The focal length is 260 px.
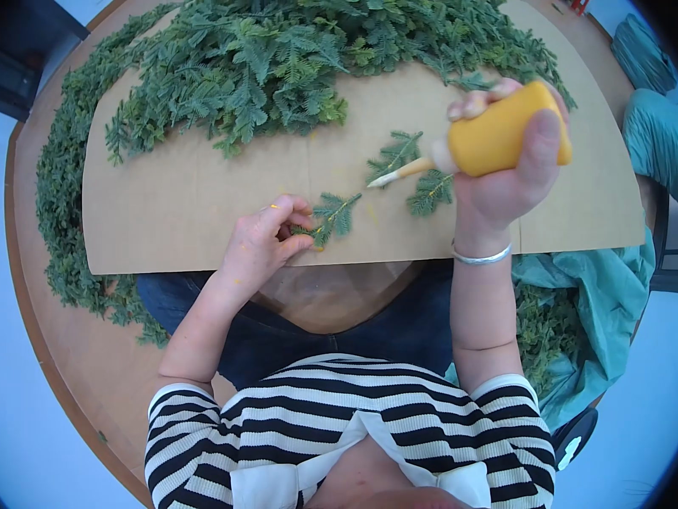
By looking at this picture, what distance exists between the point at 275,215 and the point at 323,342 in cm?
28.7

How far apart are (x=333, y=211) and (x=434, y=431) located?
249mm

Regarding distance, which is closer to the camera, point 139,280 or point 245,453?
point 245,453

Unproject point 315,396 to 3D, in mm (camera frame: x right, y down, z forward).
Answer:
(-22, 143, 235)

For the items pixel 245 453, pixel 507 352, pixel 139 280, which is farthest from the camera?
pixel 139 280

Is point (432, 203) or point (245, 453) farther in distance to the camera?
point (432, 203)

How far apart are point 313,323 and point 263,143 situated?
383 millimetres

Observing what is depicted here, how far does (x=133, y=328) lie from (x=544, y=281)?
1.084 m

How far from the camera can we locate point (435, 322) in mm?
430

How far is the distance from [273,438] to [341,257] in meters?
0.207

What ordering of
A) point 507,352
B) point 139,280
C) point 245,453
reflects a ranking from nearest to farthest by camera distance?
point 245,453
point 507,352
point 139,280

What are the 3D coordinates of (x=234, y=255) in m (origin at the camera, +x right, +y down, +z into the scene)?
(-0.101, 0.000, 0.239)

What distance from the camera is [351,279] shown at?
1.825ft

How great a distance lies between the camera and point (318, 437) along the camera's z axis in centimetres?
19.7

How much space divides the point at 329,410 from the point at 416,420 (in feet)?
0.284

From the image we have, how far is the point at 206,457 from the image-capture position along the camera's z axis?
147 millimetres

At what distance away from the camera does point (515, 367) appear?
8.91 inches

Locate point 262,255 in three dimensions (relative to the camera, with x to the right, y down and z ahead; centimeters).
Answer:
(-7.3, 0.1, 24.1)

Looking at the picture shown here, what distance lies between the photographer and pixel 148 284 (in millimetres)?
367

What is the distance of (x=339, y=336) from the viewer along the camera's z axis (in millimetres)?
448

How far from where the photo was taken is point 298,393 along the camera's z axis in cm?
23.5

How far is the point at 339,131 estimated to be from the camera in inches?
11.36
